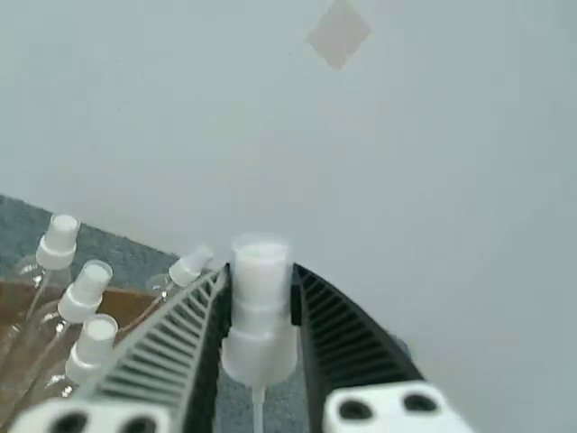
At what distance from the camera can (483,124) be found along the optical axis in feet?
2.001

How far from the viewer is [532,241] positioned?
746 mm

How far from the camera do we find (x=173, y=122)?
510 mm

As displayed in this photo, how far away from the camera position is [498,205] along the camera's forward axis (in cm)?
72.3

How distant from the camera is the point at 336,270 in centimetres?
73.5

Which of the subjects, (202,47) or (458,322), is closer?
(202,47)

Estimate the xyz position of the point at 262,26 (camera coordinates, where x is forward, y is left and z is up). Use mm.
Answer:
(458, 28, 217)

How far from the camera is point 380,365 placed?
87mm

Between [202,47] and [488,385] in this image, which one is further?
[488,385]

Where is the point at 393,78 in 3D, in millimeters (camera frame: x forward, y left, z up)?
(531, -138, 183)

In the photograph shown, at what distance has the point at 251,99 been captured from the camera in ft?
1.669

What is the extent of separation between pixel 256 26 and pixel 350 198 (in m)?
0.293

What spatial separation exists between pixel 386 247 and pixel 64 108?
53.4 centimetres

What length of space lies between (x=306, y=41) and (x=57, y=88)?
0.287 metres

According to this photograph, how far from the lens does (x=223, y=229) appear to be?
0.622 meters

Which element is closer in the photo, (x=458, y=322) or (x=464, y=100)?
(x=464, y=100)

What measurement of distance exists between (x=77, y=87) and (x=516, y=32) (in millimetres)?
545

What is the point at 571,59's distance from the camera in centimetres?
57.7

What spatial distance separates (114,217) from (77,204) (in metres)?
0.049

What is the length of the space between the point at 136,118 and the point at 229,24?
0.158m

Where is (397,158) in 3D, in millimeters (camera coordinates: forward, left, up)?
(611, -164, 93)
